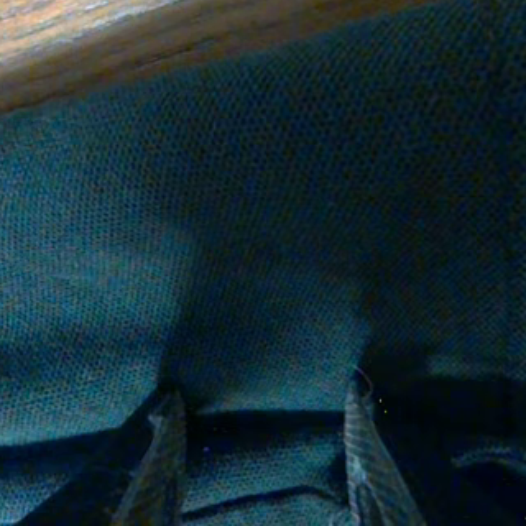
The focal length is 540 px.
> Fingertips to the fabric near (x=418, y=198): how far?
Approximately 4.9 centimetres
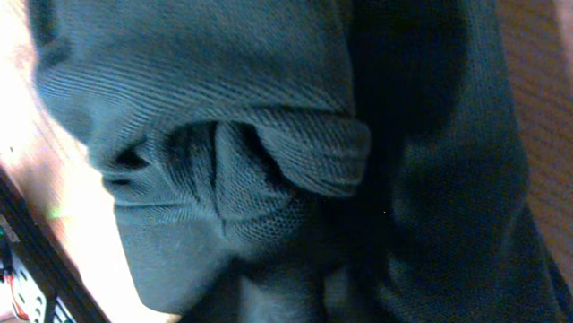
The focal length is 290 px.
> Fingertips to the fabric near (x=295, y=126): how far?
Approximately 4.7 centimetres
